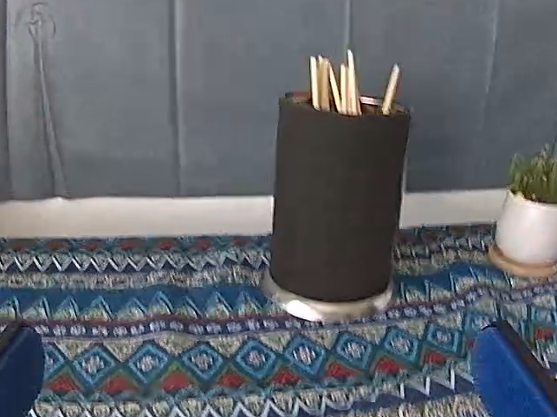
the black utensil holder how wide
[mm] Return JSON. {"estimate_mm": 99}
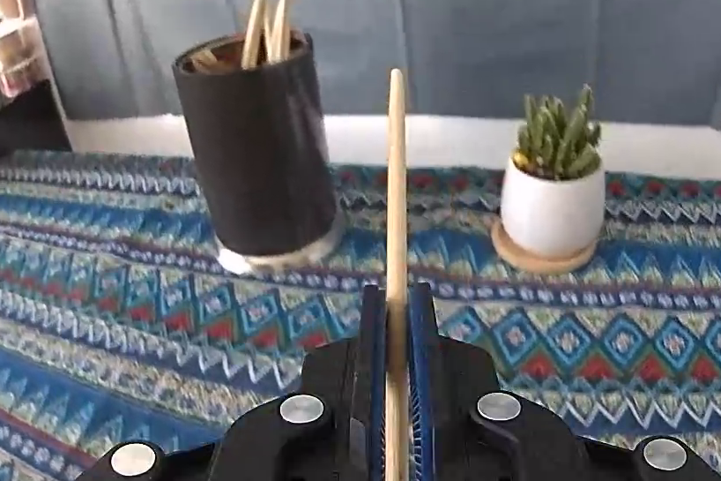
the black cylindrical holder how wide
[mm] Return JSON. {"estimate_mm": 100}
